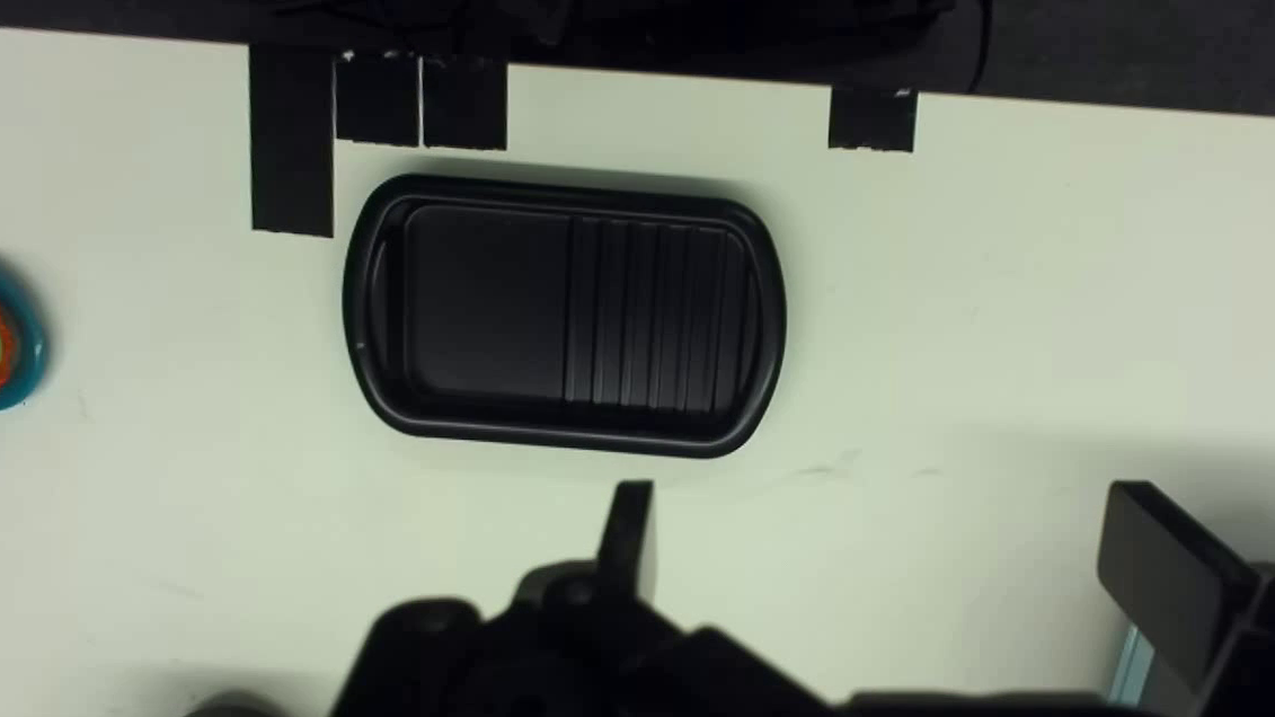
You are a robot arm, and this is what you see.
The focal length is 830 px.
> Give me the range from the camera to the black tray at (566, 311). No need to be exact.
50 centimeters
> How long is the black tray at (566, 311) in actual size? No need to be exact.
25 centimeters
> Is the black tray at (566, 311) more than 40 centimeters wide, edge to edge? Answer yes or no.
No
